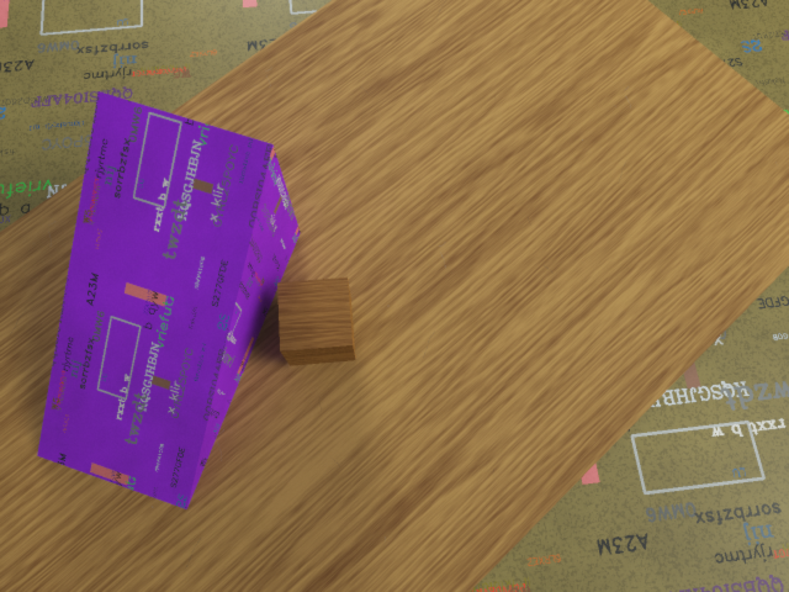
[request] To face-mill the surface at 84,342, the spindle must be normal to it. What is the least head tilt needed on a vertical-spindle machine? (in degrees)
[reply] about 31 deg
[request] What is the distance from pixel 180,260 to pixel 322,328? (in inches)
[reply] about 2.8 inches
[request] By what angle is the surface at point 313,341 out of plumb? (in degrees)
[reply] about 89 deg
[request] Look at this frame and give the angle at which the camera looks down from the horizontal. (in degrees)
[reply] about 72 deg
